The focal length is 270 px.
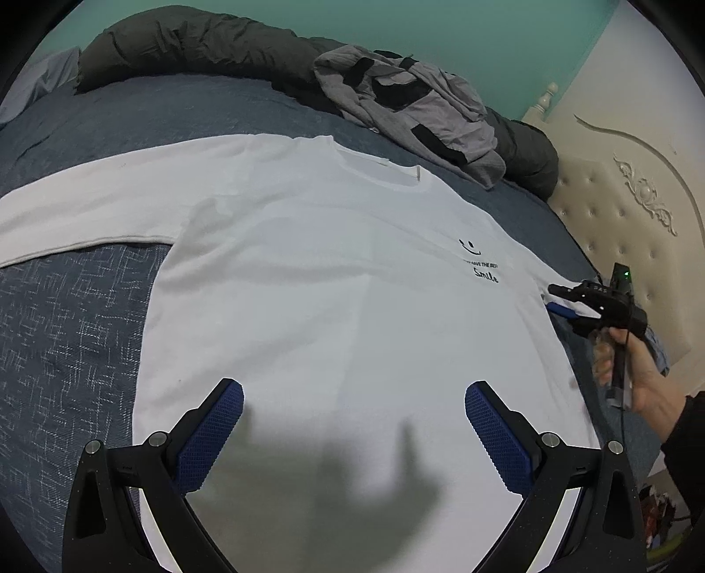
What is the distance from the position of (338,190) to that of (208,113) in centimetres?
28.4

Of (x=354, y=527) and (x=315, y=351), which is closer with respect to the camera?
(x=354, y=527)

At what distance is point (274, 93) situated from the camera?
1.572 feet

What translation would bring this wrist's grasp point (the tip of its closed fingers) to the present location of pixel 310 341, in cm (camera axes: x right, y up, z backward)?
(-2.8, 0.6, -4.6)

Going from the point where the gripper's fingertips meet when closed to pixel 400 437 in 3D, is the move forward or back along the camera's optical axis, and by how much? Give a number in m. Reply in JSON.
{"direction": "forward", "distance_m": 0.032}

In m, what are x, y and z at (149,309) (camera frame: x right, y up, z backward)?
(-0.128, -0.007, -0.135)

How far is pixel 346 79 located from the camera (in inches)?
20.34

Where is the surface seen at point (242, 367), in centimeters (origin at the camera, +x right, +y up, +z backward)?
(-6.6, -4.1, -14.8)

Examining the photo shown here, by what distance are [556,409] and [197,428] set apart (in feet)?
1.184

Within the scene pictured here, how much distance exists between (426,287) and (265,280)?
15.3cm

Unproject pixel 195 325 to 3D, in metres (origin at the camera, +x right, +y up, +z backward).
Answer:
(-0.097, -0.016, -0.147)

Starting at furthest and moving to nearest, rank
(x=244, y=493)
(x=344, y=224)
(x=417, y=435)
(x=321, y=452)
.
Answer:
1. (x=344, y=224)
2. (x=417, y=435)
3. (x=321, y=452)
4. (x=244, y=493)

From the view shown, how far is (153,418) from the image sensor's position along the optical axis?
0.357 feet

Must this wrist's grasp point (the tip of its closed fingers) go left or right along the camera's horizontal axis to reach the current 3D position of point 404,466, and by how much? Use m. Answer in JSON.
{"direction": "right", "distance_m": 0.034}

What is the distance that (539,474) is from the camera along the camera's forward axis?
49mm

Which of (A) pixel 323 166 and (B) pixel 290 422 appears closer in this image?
(B) pixel 290 422

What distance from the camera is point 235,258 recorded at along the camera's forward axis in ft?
0.587

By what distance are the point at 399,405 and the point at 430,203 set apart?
0.319 meters

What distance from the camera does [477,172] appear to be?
2.012 ft

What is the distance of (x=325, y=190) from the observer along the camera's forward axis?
0.285 m

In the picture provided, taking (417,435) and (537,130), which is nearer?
(417,435)

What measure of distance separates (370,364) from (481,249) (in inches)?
11.03

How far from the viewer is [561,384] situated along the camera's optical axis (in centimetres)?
27.4

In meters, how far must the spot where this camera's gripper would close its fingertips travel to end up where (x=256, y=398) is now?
0.062

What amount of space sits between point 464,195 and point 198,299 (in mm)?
539

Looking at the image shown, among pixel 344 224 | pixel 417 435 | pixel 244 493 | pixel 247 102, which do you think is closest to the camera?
pixel 244 493

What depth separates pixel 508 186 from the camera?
31.38 inches
